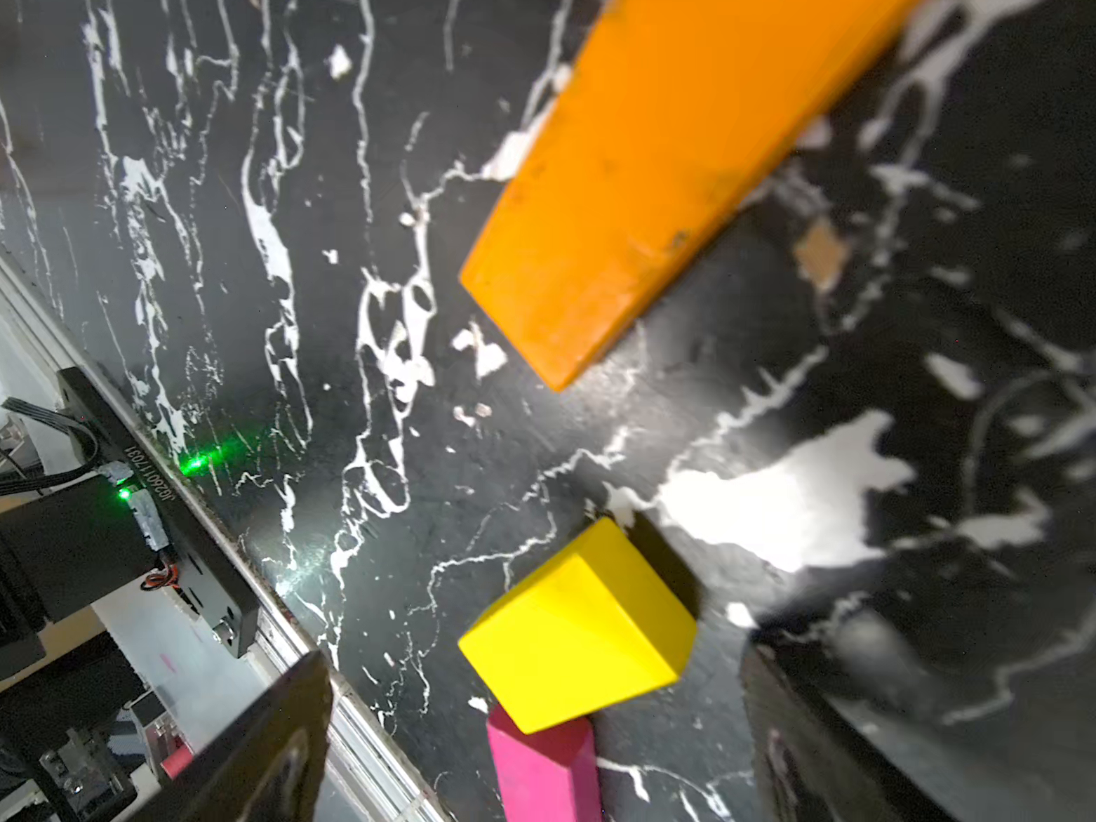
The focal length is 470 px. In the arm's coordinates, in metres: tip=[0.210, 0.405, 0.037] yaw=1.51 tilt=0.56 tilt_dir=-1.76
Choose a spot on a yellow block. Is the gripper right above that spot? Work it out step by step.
Yellow block: pixel (579, 629)
Going straight down, the gripper lands at: (571, 633)
Offset right in the picture ≈ 0.002 m
Offset up in the picture ≈ 0.002 m
Picture right, in the arm's axes = (cos(yaw), sin(yaw)) = (cos(1.51), sin(1.51)) = (0.061, 0.998)
Picture up, in the arm's axes = (-sin(yaw), cos(yaw)) = (-0.998, 0.061)
Move = offset right * picture right + offset up * picture up = 0.002 * (0.061, 0.998) + 0.002 * (-0.998, 0.061) = (-0.002, 0.002) m
Goal = tip + move = (0.210, 0.405) + (-0.002, 0.002) = (0.208, 0.407) m
Distance to move = sqrt((-0.002)^2 + 0.002^2) = 0.003 m
Lined up (within 0.02 m)? 0.003 < 0.02, so yes
